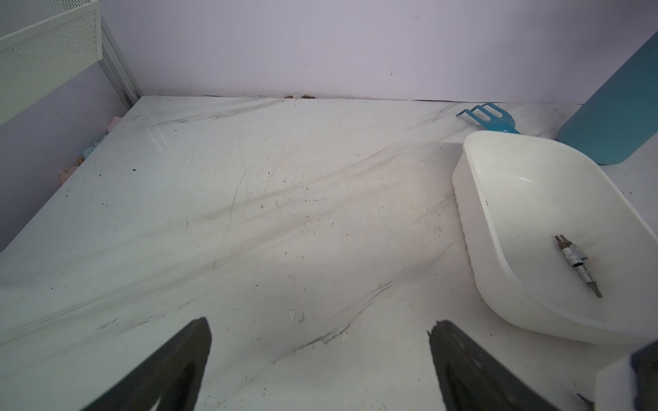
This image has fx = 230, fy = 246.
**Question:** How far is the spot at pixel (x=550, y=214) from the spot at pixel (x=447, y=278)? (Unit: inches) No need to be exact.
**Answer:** Estimated: 8 in.

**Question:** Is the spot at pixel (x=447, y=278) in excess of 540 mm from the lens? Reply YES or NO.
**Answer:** NO

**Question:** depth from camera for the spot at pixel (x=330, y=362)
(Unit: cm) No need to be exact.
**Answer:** The spot at pixel (x=330, y=362) sits about 21 cm away.

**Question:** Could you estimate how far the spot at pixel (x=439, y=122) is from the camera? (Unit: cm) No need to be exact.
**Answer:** Roughly 46 cm.

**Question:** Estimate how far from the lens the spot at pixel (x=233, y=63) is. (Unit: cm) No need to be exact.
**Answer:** Close to 46 cm.

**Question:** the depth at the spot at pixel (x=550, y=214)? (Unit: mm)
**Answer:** Its depth is about 322 mm.

